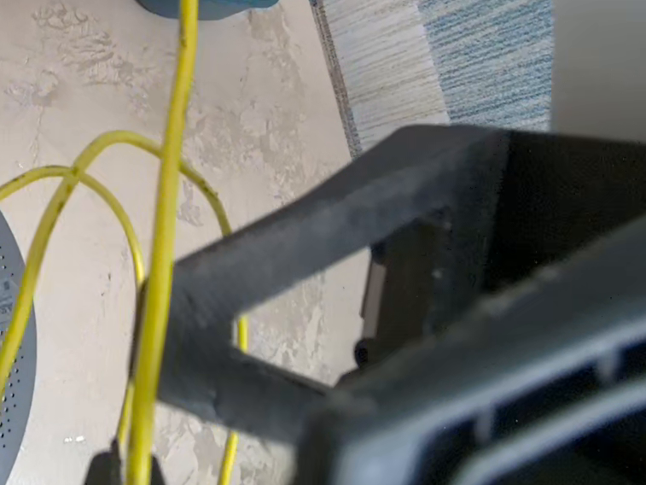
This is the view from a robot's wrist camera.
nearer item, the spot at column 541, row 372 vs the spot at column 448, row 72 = spot at column 541, row 372
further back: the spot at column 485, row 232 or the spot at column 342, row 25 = spot at column 342, row 25
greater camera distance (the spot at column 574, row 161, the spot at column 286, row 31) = spot at column 286, row 31
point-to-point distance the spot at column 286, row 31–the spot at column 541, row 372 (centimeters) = 64.4
